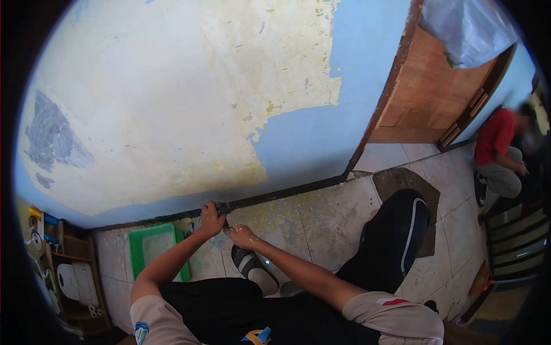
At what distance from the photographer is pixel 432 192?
31.37 inches

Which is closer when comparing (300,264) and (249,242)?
(300,264)

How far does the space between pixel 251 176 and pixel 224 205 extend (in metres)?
0.150

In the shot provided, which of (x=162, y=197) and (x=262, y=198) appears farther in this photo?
(x=262, y=198)

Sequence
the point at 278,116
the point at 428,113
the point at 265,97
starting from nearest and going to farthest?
the point at 265,97, the point at 278,116, the point at 428,113

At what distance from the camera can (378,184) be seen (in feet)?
2.742

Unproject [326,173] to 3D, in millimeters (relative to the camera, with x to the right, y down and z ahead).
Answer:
(163, 1, 698)

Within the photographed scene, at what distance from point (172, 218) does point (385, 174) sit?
1.188 meters

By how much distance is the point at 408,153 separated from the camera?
2.937 ft

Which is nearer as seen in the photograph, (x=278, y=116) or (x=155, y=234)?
(x=278, y=116)

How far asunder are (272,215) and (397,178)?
707 mm

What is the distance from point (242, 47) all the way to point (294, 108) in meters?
0.164

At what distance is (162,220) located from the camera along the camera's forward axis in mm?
763

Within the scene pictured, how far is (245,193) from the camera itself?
0.687 meters

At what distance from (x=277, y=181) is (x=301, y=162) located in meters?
0.143

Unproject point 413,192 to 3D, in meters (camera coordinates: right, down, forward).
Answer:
(0.296, 0.043, 0.329)

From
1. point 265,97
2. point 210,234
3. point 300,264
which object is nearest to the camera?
point 265,97

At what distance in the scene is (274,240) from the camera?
75.4 cm

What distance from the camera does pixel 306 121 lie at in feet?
1.246

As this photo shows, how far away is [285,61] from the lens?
0.761ft

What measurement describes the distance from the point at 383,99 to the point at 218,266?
895 millimetres

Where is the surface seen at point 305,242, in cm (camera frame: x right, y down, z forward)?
(8.8, 30.8, 74.9)

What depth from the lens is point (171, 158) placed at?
1.203ft
